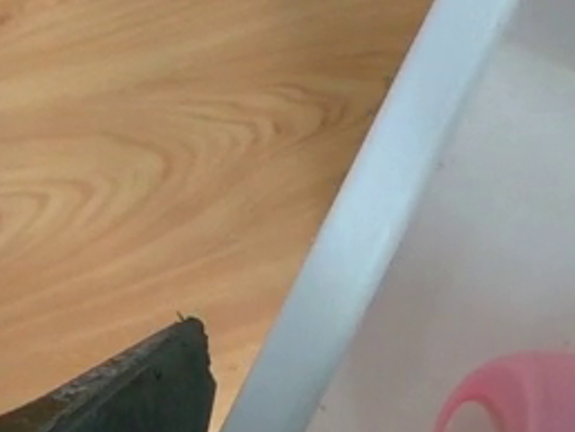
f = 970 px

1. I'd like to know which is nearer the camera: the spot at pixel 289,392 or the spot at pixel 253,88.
spot at pixel 289,392
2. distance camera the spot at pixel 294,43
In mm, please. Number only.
385
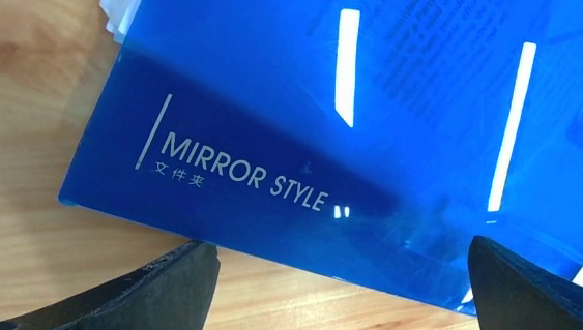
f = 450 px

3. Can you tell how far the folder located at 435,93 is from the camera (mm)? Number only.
149
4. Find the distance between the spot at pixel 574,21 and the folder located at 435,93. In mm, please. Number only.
60
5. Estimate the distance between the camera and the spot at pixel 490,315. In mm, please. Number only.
117
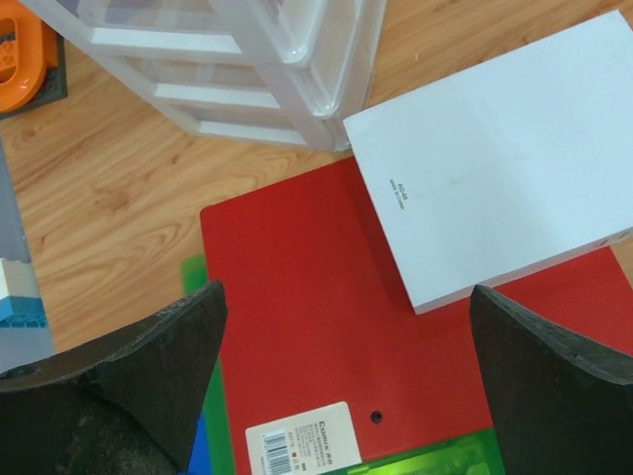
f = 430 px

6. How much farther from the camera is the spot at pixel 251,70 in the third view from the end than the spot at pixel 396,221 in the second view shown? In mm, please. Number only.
220
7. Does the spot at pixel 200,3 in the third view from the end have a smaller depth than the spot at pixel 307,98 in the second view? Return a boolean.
false
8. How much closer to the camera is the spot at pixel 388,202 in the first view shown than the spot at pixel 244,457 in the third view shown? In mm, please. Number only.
172
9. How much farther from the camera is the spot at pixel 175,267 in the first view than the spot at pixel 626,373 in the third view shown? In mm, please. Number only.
320
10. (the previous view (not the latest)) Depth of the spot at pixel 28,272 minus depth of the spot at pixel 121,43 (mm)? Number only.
21
